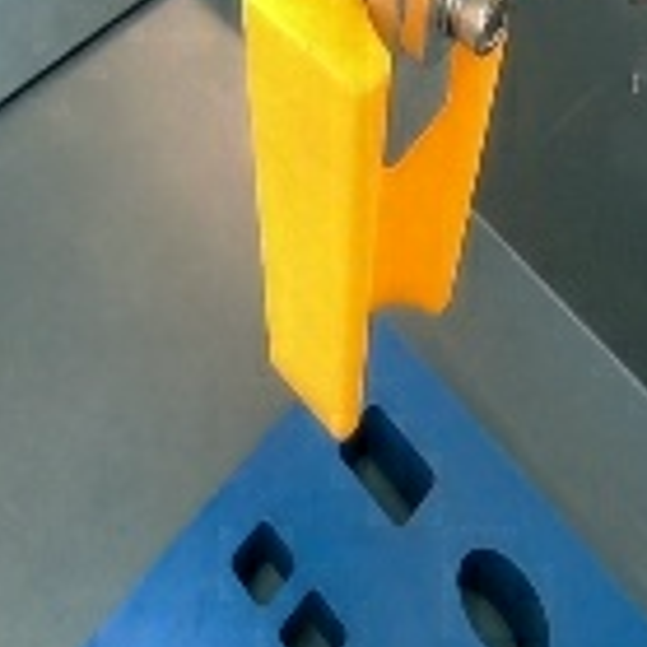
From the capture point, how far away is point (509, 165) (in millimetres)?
447

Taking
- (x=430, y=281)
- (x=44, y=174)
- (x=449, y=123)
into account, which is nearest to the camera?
(x=449, y=123)

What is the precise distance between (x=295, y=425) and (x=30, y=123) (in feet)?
0.881

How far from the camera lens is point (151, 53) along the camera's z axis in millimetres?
521

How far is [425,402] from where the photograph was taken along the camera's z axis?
14.60 inches

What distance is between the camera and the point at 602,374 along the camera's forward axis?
43.8 cm

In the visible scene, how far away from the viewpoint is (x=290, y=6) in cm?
11.6

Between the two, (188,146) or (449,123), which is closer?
(449,123)

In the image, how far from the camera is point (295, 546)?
341 mm

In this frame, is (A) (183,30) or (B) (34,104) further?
(A) (183,30)

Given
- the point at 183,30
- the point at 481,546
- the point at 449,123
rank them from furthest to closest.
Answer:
the point at 183,30 > the point at 481,546 > the point at 449,123

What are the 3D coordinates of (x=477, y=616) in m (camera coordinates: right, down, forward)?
(0.077, 0.109, 0.375)

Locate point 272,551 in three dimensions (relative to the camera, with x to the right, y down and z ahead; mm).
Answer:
(-25, 82, 362)

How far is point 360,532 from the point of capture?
0.345 meters

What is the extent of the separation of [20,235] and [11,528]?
0.144 meters

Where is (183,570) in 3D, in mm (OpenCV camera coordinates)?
(-63, 83, 335)

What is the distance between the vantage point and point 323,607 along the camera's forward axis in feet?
1.120

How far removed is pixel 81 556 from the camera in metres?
0.384

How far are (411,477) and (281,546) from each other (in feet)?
0.244

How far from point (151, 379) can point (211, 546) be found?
0.110 meters

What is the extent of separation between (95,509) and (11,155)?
20.1 cm

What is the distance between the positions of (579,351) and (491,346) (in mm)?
54

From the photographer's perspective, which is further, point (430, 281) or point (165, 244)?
point (165, 244)
